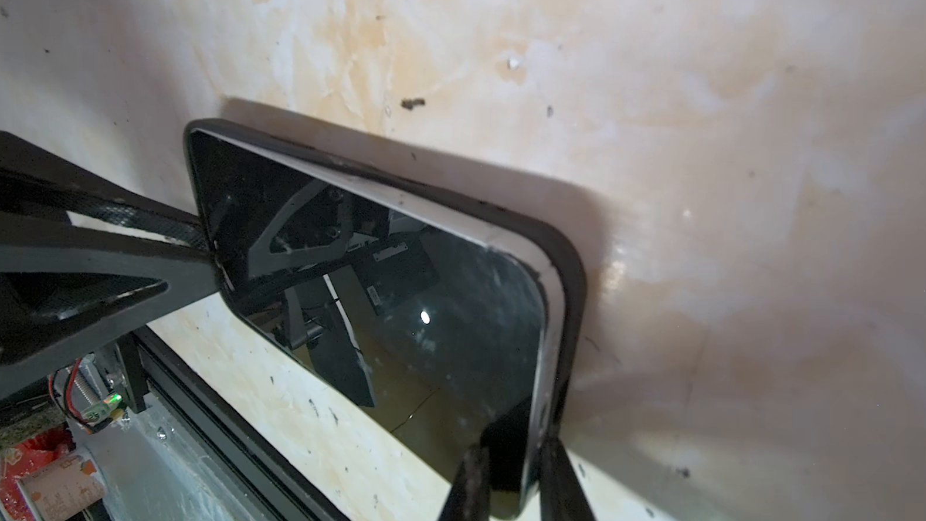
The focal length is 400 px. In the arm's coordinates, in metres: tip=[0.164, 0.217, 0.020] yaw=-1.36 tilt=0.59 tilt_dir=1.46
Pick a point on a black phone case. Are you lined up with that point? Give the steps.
Black phone case: at (569, 279)
Spot straight below the gripper: (507, 462)
Error right in the image ≈ 0.011 m
Error up in the image ≈ 0.044 m
Image right, in the arm's axes = (cos(yaw), sin(yaw)) = (cos(-1.36), sin(-1.36)) = (0.209, -0.978)
Image up, in the arm's axes = (-sin(yaw), cos(yaw)) = (0.978, 0.209)
Move = error right × image right + error up × image up = 0.011 × (0.209, -0.978) + 0.044 × (0.978, 0.209) = (0.045, -0.002) m
Target = tip + move = (0.164, 0.217) + (0.045, -0.002) = (0.209, 0.215) m
Distance to move = √(0.045² + (-0.002)²) = 0.045 m
Lined up (within 0.02 m)? 0.045 ≥ 0.02, so no
